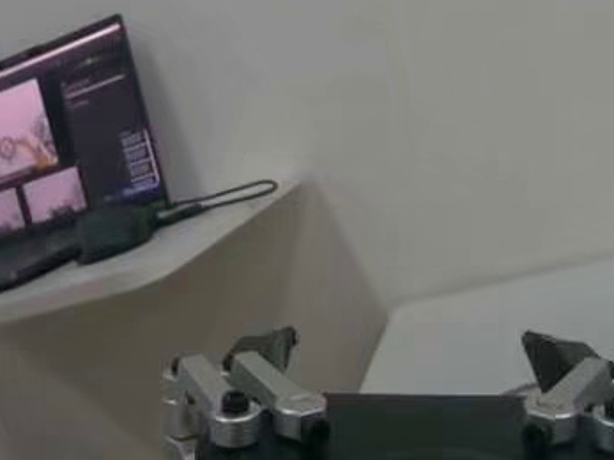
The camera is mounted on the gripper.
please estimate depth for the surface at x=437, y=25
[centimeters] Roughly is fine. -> It's 65 centimeters away.
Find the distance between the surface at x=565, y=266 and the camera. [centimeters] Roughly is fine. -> Roughly 67 centimeters.
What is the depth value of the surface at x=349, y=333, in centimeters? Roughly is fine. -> 80 centimeters from the camera.
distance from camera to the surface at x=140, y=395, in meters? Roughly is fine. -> I'd say 0.96 meters.
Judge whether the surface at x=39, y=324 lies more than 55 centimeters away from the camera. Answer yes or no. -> Yes
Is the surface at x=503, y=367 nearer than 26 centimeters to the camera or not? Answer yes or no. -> No
